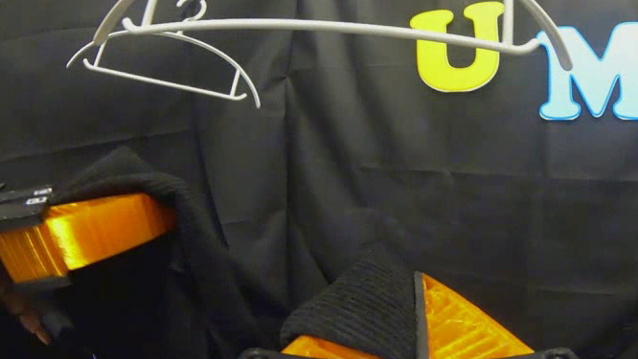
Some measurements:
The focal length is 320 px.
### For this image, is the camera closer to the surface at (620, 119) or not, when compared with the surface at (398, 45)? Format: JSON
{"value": true}

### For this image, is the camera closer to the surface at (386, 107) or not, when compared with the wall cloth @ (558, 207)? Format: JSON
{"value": false}

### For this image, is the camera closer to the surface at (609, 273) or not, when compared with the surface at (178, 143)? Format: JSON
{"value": true}

